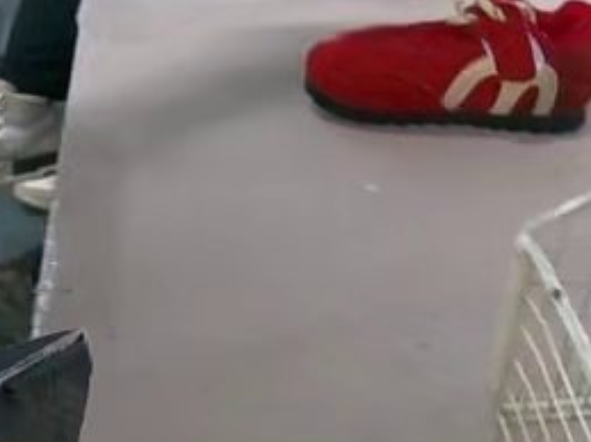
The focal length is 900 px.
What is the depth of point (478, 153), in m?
0.479
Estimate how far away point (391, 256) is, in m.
0.405
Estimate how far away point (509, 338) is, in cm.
27.7
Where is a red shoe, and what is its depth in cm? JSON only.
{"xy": [505, 64], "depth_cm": 47.0}
